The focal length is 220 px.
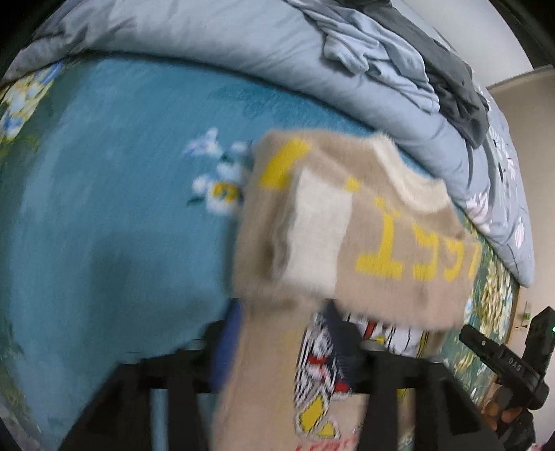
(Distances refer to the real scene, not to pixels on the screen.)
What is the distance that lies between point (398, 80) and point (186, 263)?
0.30m

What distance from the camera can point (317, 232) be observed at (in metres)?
0.16

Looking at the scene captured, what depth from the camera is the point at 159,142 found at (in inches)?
6.00

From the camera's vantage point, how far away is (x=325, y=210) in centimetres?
16.2

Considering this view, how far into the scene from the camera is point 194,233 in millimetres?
155

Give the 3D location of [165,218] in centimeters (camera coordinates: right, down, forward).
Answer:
(-8.4, -0.7, 14.9)

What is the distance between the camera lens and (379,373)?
0.06 metres

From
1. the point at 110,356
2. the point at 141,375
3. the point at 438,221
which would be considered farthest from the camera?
the point at 438,221

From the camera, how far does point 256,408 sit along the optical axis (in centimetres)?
14.4

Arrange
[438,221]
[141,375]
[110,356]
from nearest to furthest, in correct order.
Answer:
[141,375], [110,356], [438,221]

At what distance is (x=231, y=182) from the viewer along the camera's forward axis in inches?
6.72

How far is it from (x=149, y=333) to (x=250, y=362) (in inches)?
3.40

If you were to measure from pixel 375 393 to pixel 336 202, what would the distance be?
0.462ft

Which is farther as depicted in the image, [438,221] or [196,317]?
[438,221]

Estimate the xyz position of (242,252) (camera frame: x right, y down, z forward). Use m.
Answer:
(-0.027, 0.020, 0.161)

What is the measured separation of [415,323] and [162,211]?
27.8cm

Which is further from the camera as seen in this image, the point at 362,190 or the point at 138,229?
the point at 362,190

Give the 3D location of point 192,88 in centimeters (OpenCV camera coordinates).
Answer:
(-7.9, -13.1, 16.4)

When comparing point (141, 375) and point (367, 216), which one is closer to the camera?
point (141, 375)

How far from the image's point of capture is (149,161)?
0.15 metres

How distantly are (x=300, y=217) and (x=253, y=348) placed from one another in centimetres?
11.1

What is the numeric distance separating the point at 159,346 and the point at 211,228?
0.11 meters

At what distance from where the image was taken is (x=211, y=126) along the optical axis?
168 mm
